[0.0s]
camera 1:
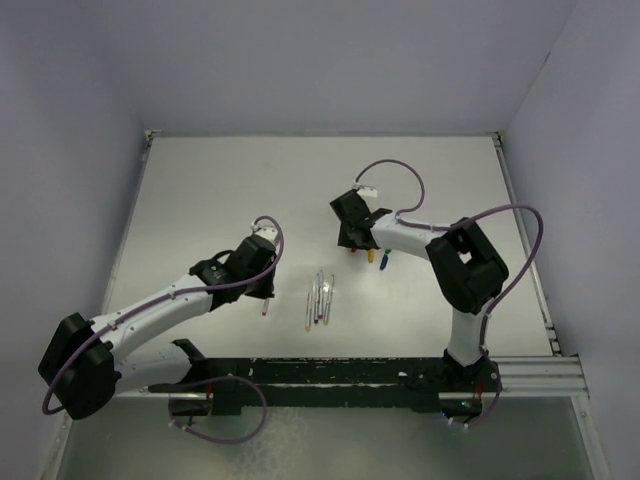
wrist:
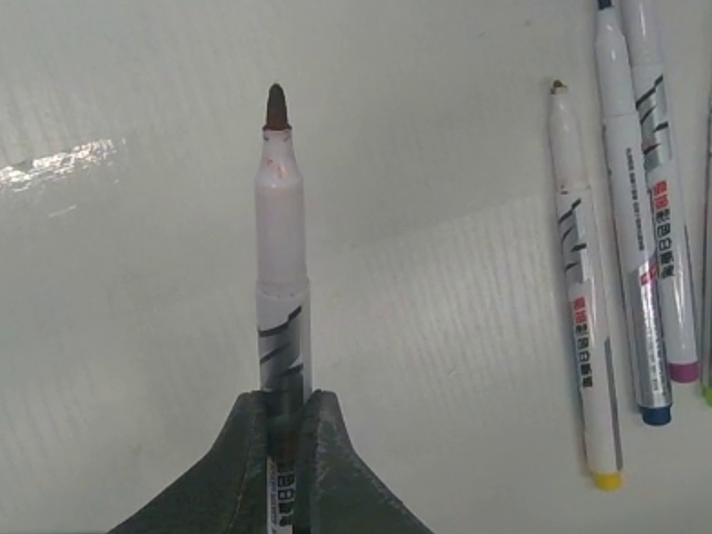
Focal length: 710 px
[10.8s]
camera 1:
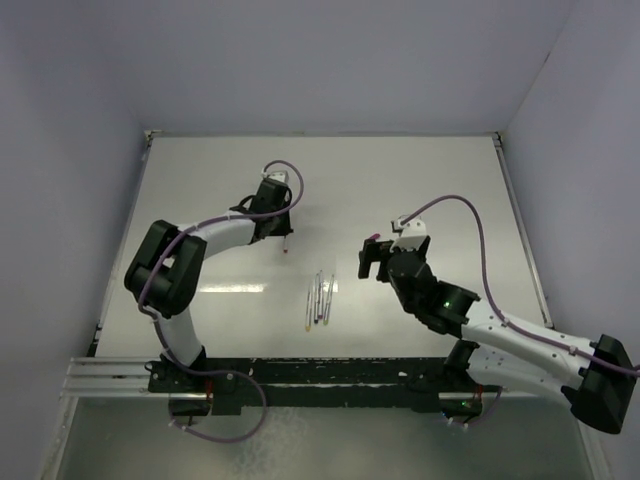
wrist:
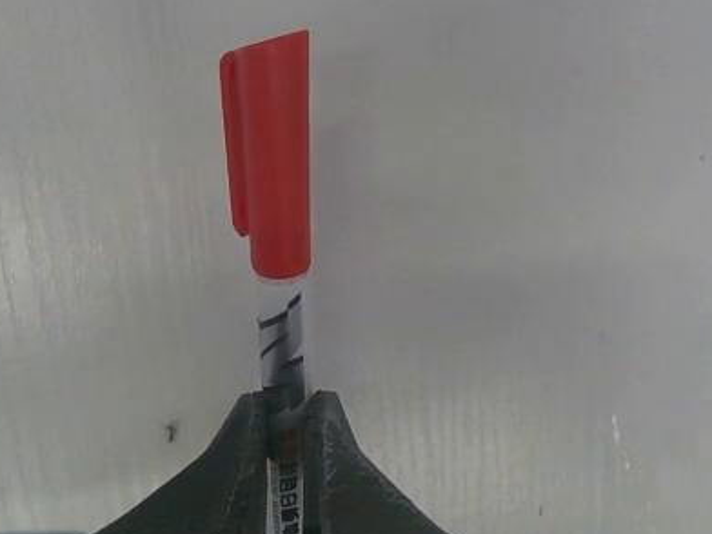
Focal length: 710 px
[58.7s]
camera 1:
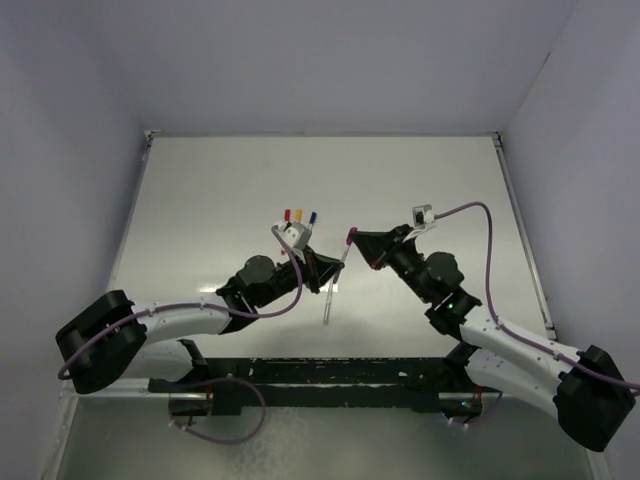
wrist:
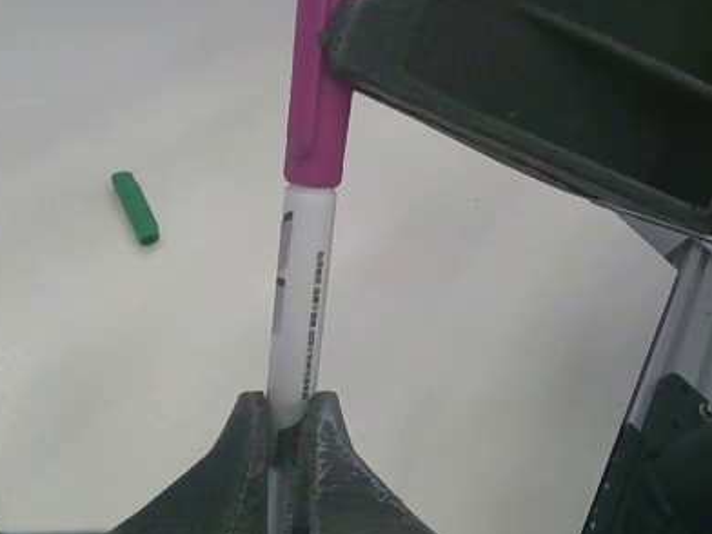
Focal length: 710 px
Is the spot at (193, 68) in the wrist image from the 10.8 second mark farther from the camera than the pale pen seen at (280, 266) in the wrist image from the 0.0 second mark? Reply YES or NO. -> YES
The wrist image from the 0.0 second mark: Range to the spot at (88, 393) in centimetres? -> 19.7 centimeters
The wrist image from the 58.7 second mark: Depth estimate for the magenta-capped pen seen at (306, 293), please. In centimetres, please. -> 12.8 centimeters
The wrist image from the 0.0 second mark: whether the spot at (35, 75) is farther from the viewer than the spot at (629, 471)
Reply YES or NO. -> NO
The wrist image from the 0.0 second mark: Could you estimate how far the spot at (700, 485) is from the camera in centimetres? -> 24.4 centimeters
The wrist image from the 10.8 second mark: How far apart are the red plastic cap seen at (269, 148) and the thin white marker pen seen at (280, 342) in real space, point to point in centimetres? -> 3.7 centimeters
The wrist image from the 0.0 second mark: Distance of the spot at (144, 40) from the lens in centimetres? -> 18.0 centimeters
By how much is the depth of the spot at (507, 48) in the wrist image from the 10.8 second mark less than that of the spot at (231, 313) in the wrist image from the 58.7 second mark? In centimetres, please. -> 19.1 centimeters
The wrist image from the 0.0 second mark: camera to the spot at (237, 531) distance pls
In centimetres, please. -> 7.8 centimeters
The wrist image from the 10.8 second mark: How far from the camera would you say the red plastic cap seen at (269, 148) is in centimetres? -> 11.4 centimeters
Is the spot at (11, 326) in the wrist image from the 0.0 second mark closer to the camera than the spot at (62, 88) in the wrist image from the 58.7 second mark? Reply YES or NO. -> YES
